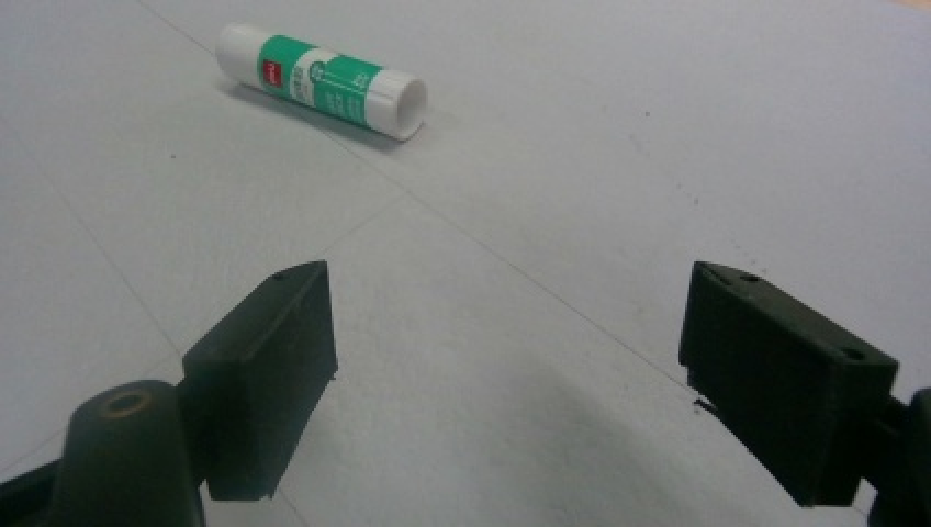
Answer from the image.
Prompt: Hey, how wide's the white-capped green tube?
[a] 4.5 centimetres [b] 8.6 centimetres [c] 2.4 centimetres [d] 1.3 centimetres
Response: c

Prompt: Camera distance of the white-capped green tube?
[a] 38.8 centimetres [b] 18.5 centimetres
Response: b

